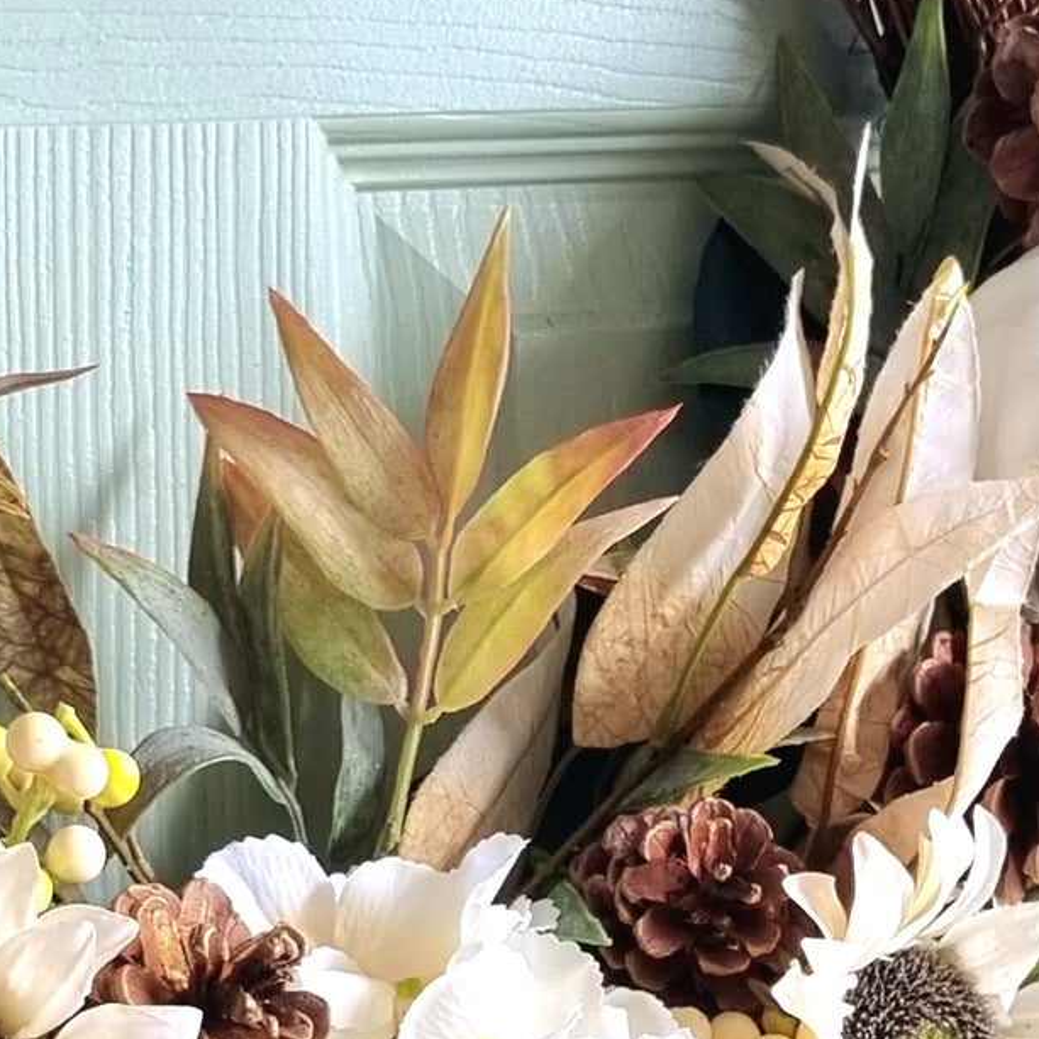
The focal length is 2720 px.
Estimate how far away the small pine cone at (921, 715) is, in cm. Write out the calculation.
Edge pixels: (951, 628), (914, 792)
True size ≈ 3.9 cm
Size in pixels = √((951 - 914)² + (792 - 628)²) = 168 px
Distance = focal length · true size / size in pixels = 2720 · 3.9 / 168 = 63.1 cm
